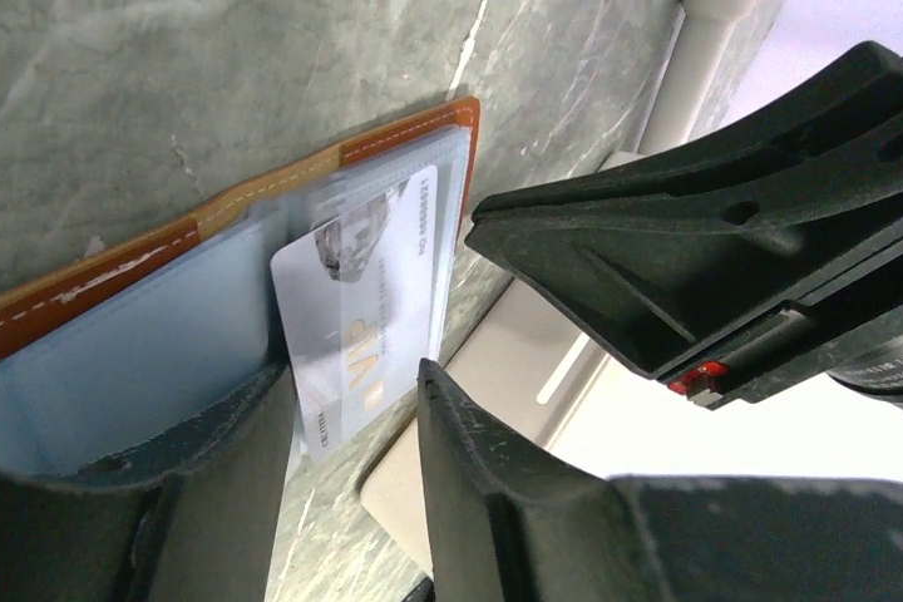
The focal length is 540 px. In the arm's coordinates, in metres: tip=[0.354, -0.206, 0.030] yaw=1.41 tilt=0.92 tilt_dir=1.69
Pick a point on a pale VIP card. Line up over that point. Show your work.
Pale VIP card: pixel (354, 270)
Spot straight below the gripper: (332, 354)
Offset right in the image: about 0.008 m
Offset up in the image: about 0.024 m
Image right, in the arm's axes = (cos(yaw), sin(yaw)) = (cos(1.41), sin(1.41)) = (0.160, 0.987)
Image up, in the arm's axes = (-sin(yaw), cos(yaw)) = (-0.987, 0.160)
Move = offset right * image right + offset up * image up = 0.008 * (0.160, 0.987) + 0.024 * (-0.987, 0.160) = (-0.022, 0.012) m
New position = tip + move = (0.354, -0.206) + (-0.022, 0.012) = (0.332, -0.194) m
Distance to move = sqrt((-0.022)^2 + 0.012^2) = 0.025 m
Lined up before the move (within 0.02 m)? 0.025 >= 0.02, so no
